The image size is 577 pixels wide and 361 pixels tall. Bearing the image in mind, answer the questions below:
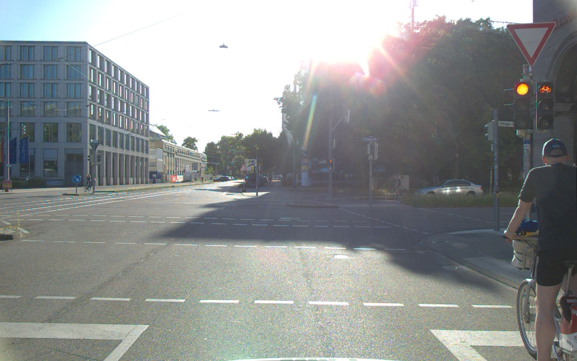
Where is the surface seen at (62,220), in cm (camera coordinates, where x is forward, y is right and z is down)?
(1625, -773, 137)

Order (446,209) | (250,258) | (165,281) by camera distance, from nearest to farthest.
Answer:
(165,281) < (250,258) < (446,209)

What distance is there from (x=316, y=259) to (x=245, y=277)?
217 centimetres

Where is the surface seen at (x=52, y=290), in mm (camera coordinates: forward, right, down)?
(6633, -3287, 1469)

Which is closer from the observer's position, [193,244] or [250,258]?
[250,258]

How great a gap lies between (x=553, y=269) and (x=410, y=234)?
35.6 feet

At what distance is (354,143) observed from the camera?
145 ft

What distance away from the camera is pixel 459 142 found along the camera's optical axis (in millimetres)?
42905

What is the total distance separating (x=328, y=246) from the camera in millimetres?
11474

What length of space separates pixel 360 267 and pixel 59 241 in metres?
7.11

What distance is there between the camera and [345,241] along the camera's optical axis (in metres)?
12.4

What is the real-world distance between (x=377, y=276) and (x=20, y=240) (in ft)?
27.2

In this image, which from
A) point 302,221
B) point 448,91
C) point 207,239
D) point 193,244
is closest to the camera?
point 193,244

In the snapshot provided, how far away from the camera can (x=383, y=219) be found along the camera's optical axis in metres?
18.8

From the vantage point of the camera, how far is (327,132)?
45.6m

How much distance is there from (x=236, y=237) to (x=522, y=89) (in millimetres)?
7689

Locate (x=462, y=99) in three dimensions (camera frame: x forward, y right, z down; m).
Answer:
(47.26, 16.46, -7.23)

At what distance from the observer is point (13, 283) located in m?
6.98

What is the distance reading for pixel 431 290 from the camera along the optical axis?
7.05 m

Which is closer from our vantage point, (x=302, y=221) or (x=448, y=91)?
(x=302, y=221)

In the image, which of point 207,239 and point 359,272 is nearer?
point 359,272

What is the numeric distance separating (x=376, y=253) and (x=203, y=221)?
8.05m

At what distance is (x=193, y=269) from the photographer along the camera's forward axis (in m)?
8.42
